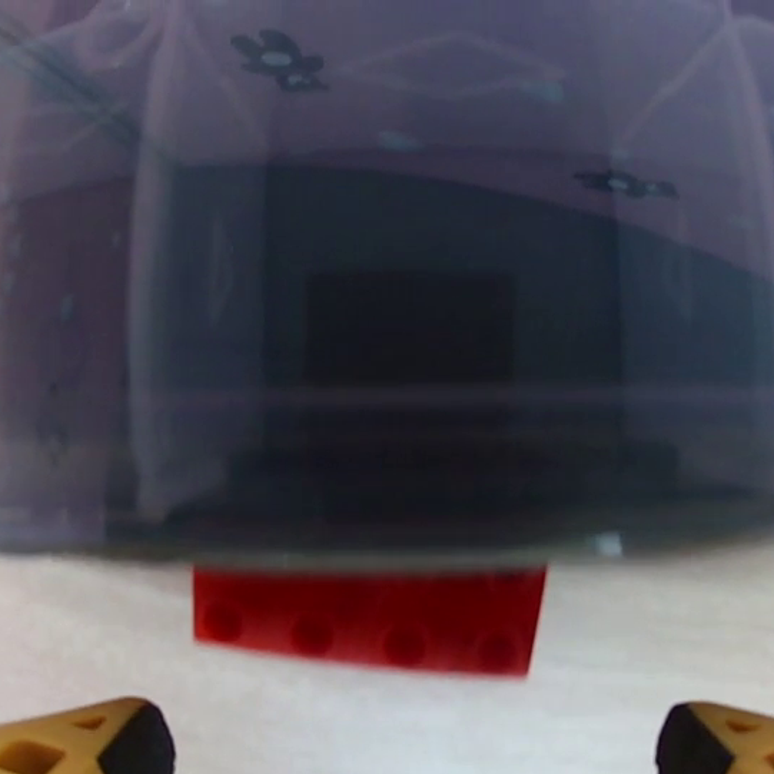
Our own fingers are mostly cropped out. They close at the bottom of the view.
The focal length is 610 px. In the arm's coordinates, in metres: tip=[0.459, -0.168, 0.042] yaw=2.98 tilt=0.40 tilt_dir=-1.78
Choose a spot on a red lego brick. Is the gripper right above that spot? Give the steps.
Red lego brick: pixel (438, 623)
Going straight down, the gripper lands at: (414, 659)
Error right in the picture ≈ 0.003 m
Error up in the picture ≈ 0.017 m
Picture right, in the arm's axes = (cos(yaw), sin(yaw)) = (cos(2.98), sin(2.98)) = (-0.987, 0.161)
Picture up, in the arm's axes = (-sin(yaw), cos(yaw)) = (-0.161, -0.987)
Move = error right × picture right + error up × picture up = 0.003 × (-0.987, 0.161) + 0.017 × (-0.161, -0.987) = (-0.006, -0.016) m
New position = tip + move = (0.459, -0.168) + (-0.006, -0.016) = (0.453, -0.184) m
Distance to move = √((-0.006)² + (-0.016)²) = 0.017 m
Lined up (within 0.02 m)? 0.017 < 0.02, so yes
